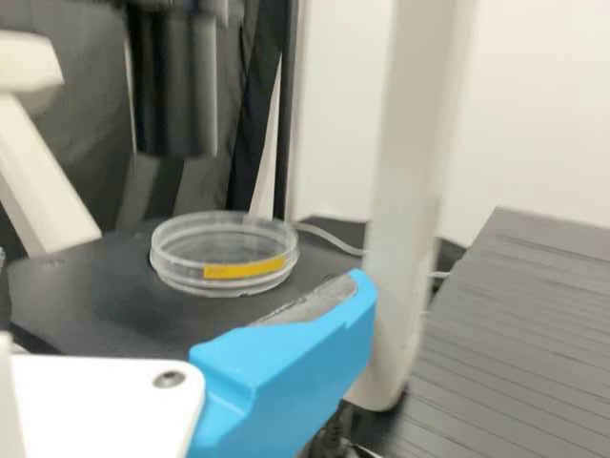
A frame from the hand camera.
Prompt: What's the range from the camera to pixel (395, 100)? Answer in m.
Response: Approximately 0.162 m

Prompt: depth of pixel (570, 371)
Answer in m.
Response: Approximately 0.263 m

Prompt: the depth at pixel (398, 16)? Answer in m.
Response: Approximately 0.155 m

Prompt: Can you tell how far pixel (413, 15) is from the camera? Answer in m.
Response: Approximately 0.152 m

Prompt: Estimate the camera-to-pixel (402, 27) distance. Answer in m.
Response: Approximately 0.155 m

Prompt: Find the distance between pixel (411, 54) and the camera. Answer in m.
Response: Approximately 0.155 m

